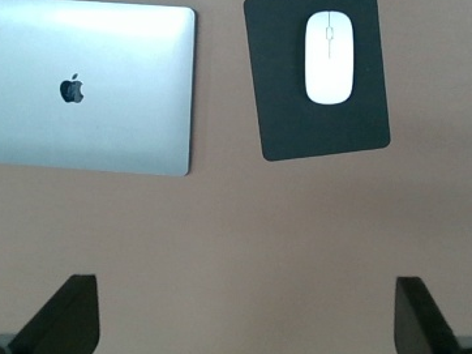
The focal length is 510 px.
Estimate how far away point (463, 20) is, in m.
0.626
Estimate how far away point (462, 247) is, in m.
0.663
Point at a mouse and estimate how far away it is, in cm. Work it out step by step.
Pixel: (330, 46)
Endpoints: (329, 11), (329, 103)
Span in pixels = 103 − 11 = 92 px
Physical span ≈ 11.4 cm
Distance = focal length × physical span ÷ span in pixels = 510 × 11.4 ÷ 92 = 63.2 cm
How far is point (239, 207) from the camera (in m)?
0.658
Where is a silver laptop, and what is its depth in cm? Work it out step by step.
Pixel: (78, 85)
Endpoints: (64, 166), (75, 0)
Span in pixels = √((75 − 64)² + (166 − 0)²) = 166 px
Physical span ≈ 21.0 cm
Distance = focal length × physical span ÷ span in pixels = 510 × 21.0 ÷ 166 = 64.5 cm
